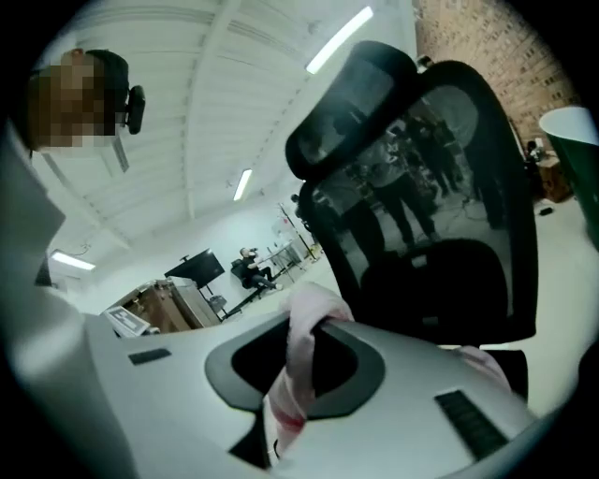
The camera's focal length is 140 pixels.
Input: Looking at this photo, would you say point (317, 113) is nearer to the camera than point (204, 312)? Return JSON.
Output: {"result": true}
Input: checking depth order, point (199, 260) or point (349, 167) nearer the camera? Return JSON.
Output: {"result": "point (349, 167)"}
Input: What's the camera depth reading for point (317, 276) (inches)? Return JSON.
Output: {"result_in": 97.7}
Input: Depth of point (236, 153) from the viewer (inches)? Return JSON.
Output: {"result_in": 99.5}
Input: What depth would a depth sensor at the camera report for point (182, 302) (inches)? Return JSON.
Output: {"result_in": 27.3}
